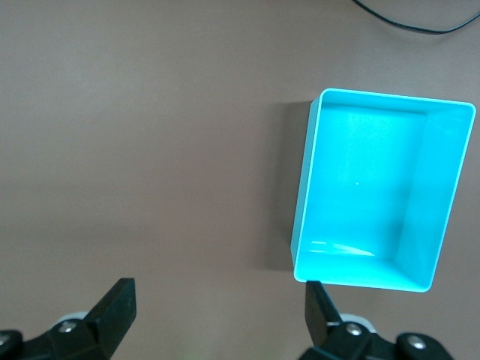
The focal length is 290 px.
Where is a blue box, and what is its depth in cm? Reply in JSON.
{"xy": [384, 155], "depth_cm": 55.1}
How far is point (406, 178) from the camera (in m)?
0.560
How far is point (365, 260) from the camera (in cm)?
58.3
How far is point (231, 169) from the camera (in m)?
0.553
